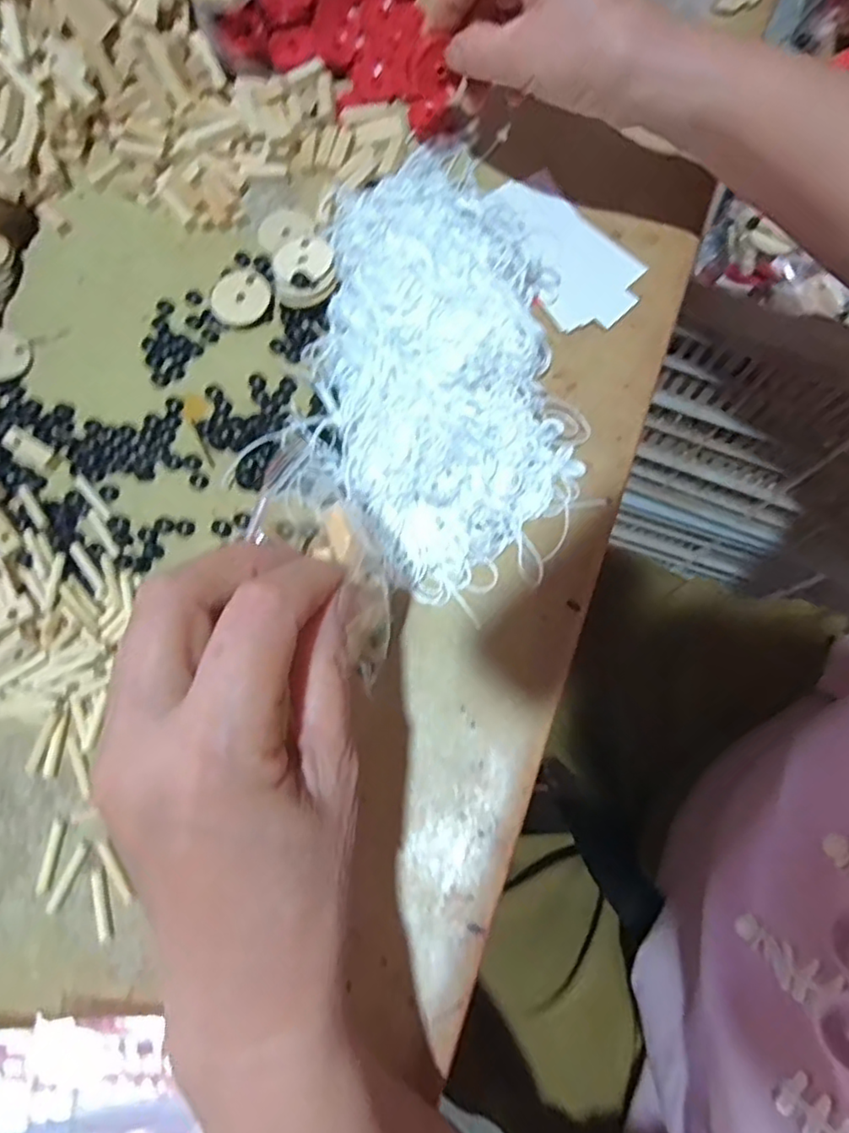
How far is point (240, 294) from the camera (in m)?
0.37
